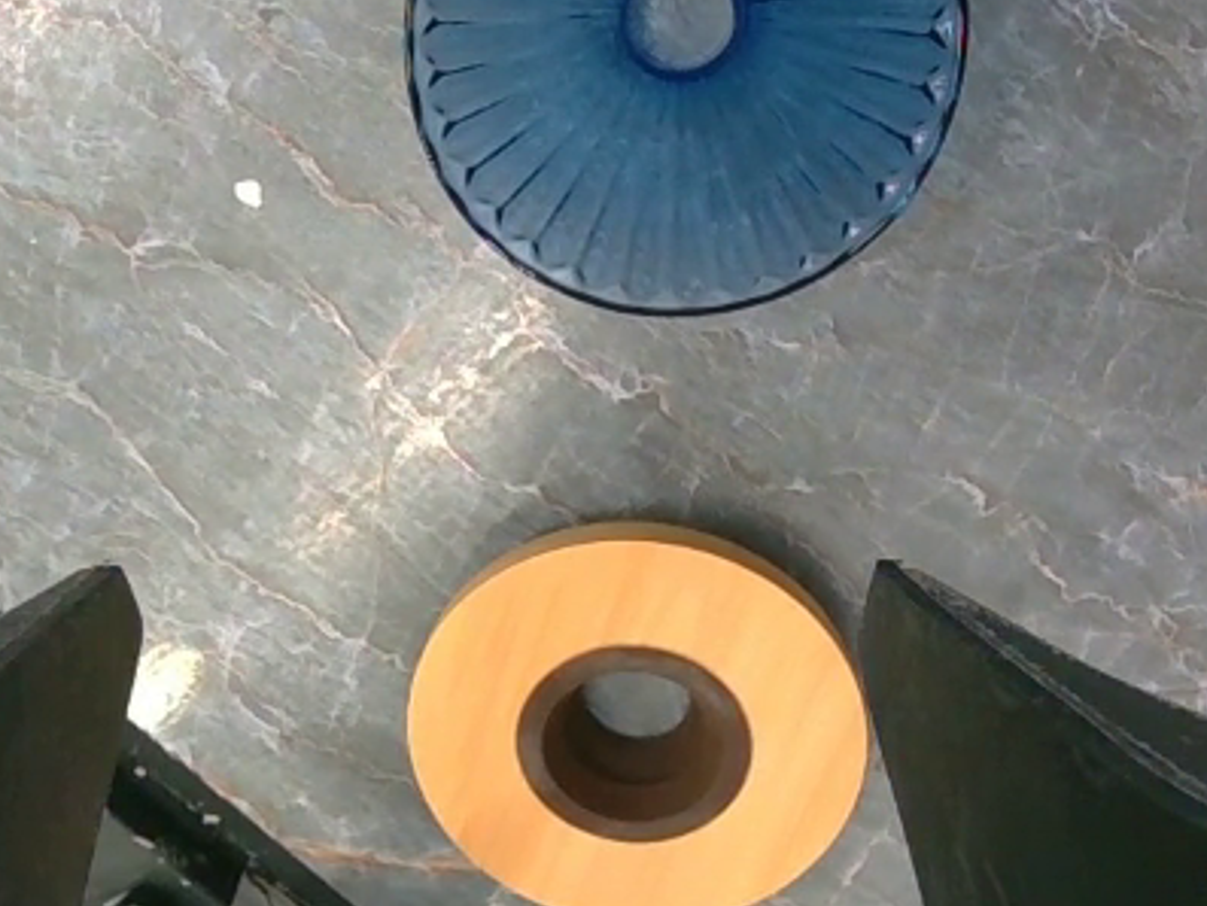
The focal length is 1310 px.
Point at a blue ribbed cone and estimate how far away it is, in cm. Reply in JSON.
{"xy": [688, 28], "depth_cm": 29.4}
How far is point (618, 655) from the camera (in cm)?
33.4
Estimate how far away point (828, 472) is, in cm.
33.5
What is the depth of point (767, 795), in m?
0.34
